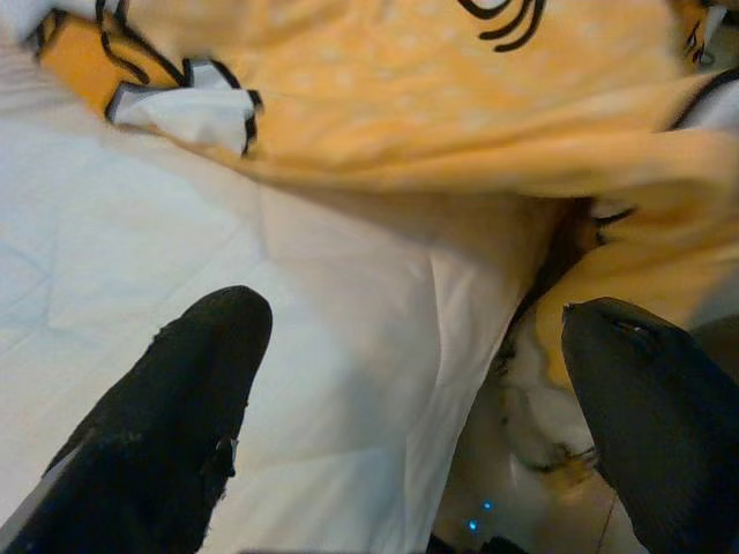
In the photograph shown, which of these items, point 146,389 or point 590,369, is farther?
point 590,369

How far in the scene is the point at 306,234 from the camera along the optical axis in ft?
0.907

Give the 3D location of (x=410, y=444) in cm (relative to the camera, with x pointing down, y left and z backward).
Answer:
(9.8, -2.2, -27.8)

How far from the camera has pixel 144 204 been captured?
289mm

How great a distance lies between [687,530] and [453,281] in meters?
0.245

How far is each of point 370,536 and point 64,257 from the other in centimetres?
23.8

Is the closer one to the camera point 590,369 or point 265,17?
point 590,369

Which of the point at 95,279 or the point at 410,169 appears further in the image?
the point at 95,279

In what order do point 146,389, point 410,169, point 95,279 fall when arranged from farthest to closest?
point 95,279 > point 410,169 > point 146,389

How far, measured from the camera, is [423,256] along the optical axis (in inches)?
11.69

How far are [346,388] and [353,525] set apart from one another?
0.072 m

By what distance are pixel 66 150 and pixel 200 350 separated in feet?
1.031

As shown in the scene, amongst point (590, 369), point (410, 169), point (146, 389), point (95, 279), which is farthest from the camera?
point (95, 279)

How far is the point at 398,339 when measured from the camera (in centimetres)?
28.2

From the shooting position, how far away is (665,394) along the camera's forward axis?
0.071m

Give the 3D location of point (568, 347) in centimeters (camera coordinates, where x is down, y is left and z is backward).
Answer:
(1.5, -4.2, -10.2)

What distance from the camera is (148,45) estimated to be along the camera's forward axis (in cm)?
31.2

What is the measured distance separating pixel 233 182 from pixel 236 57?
0.291ft

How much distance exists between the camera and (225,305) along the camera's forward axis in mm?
89

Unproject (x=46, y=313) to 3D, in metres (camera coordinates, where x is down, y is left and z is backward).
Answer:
(0.019, 0.184, -0.262)

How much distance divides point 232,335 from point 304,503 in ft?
0.638

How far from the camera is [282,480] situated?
240 millimetres

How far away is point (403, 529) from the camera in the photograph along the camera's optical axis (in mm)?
269
